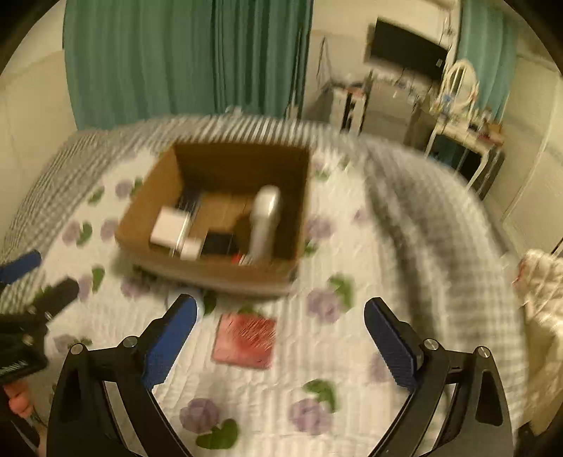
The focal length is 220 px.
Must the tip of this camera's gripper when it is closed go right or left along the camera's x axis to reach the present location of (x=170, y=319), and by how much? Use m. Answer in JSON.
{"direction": "left", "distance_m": 0.048}

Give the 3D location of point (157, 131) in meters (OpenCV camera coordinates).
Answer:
(-0.354, -0.300, 0.494)

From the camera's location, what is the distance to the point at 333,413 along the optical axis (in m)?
0.171

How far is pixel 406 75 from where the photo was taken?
1329 millimetres

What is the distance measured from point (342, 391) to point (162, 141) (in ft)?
2.058

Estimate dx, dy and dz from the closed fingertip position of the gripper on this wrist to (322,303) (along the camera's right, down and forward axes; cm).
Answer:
(5.1, 4.9, 13.1)

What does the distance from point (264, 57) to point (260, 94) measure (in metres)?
0.410

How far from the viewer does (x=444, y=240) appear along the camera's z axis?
246 mm

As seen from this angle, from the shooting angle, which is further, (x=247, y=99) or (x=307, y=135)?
(x=247, y=99)

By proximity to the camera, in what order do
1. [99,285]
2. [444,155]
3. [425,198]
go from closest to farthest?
1. [99,285]
2. [425,198]
3. [444,155]

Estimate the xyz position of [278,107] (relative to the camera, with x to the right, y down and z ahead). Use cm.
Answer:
(-2.8, -130.7, 193.6)

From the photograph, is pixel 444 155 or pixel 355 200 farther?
pixel 444 155

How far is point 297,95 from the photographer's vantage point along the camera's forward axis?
1795 millimetres

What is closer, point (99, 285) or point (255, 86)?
point (99, 285)

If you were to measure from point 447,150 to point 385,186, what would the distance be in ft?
6.901

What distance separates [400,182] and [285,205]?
8.69 inches

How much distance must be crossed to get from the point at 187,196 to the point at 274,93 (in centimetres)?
199.8

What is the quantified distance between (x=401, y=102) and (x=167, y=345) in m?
1.954

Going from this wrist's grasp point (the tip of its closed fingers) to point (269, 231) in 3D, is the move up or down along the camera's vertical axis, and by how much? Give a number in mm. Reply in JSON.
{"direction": "up", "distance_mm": 43}

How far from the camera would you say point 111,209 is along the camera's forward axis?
321mm

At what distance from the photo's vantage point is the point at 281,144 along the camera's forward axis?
289mm

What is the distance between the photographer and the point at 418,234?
280 mm

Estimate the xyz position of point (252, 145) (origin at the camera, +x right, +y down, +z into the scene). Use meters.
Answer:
(-0.042, -0.132, 0.295)

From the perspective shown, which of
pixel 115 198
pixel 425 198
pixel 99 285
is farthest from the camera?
pixel 115 198

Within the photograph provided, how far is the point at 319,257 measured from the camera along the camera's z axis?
300mm

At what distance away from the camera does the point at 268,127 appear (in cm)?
51.9

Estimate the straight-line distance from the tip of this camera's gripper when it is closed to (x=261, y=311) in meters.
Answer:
0.155
